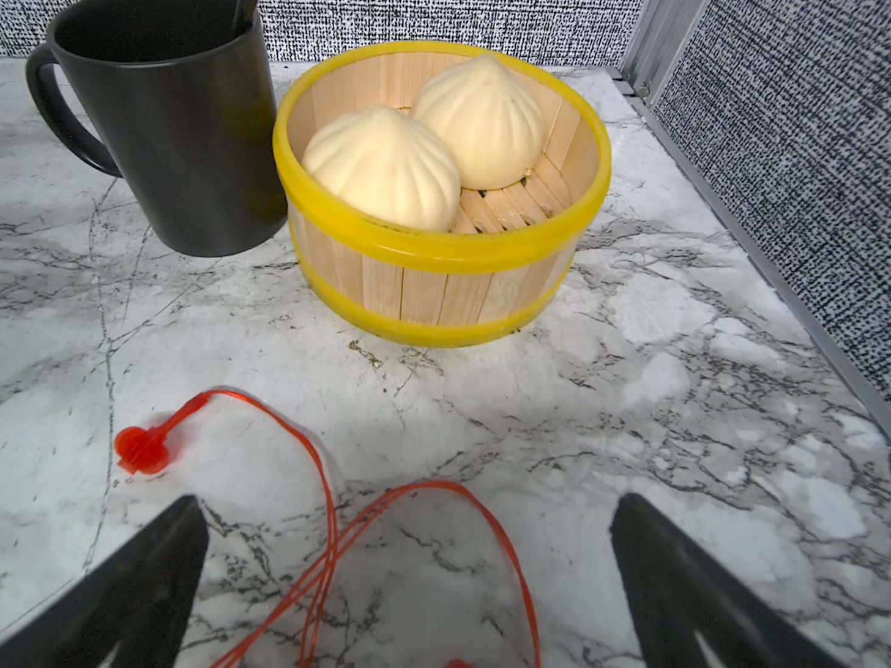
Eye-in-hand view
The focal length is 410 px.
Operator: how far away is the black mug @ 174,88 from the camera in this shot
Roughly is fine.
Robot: 0.16 meters
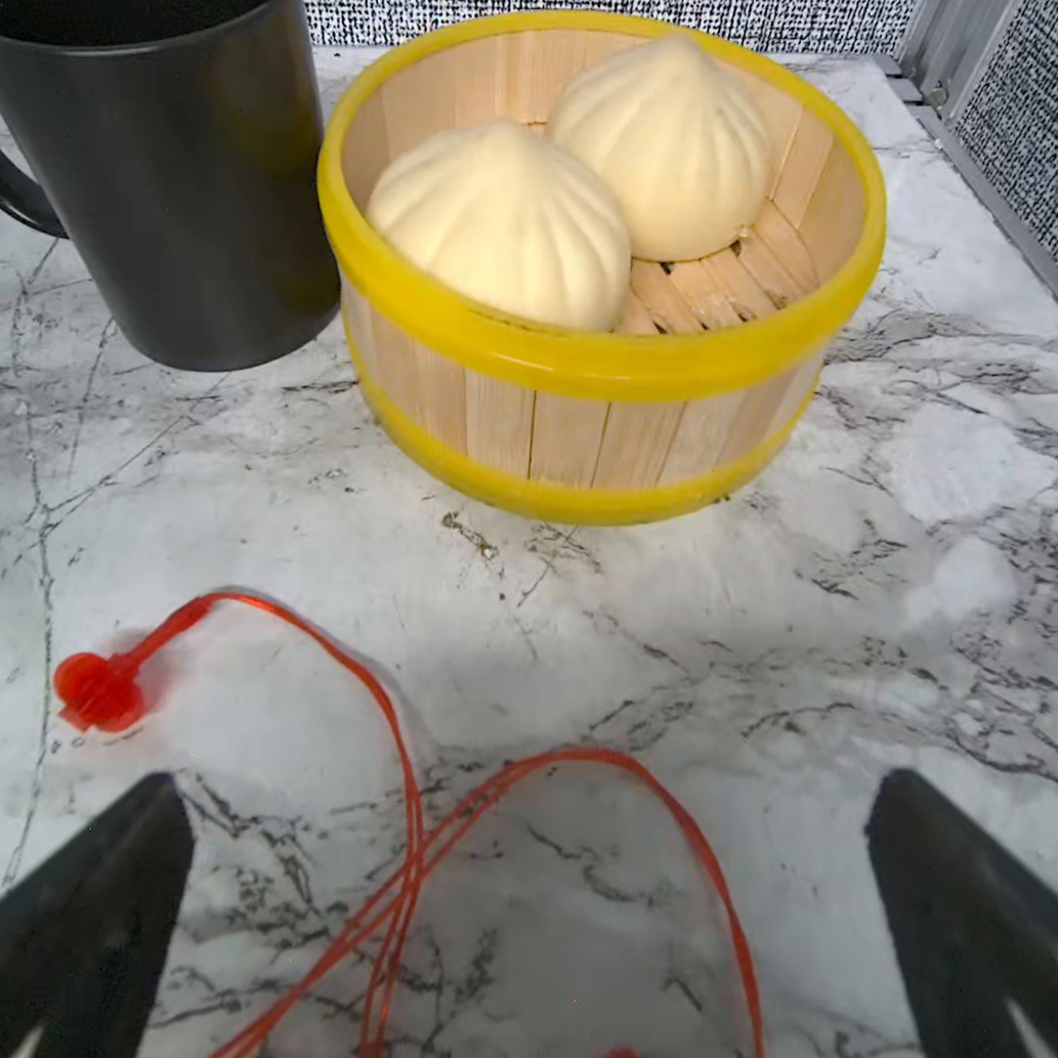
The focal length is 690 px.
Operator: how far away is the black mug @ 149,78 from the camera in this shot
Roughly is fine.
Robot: 0.16 meters
